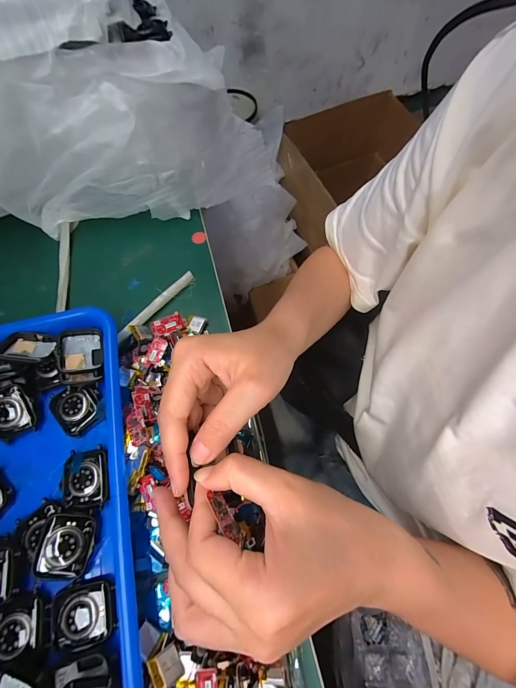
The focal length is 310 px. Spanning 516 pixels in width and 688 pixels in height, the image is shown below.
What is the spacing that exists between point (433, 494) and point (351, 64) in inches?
55.24

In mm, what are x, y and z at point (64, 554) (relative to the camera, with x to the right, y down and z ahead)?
(-136, 148, 221)

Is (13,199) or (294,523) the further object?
(13,199)

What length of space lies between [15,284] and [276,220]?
592 mm

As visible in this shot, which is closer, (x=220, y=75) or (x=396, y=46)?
(x=220, y=75)

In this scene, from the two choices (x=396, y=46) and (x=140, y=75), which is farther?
(x=396, y=46)

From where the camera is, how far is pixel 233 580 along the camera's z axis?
13.5 cm

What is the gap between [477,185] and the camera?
0.187m

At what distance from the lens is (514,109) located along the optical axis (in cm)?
16.2

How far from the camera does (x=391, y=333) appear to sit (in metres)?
0.286

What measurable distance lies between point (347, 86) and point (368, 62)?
9.1 centimetres

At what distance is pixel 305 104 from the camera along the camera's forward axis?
1.171 m

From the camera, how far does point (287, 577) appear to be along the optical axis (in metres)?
0.134

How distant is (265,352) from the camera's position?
200 millimetres

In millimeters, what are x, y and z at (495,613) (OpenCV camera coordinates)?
(167, 190, 221)

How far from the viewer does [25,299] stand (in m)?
0.343

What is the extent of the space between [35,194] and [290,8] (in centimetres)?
95.5

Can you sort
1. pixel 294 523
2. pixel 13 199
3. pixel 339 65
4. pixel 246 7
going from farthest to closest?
1. pixel 339 65
2. pixel 246 7
3. pixel 13 199
4. pixel 294 523

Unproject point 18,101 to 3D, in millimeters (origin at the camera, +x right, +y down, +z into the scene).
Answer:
(-213, -215, 279)

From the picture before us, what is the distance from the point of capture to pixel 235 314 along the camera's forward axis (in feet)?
2.591

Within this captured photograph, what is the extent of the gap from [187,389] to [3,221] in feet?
1.130

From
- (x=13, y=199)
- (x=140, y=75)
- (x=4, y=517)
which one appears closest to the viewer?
(x=4, y=517)

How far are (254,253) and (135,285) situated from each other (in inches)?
18.42
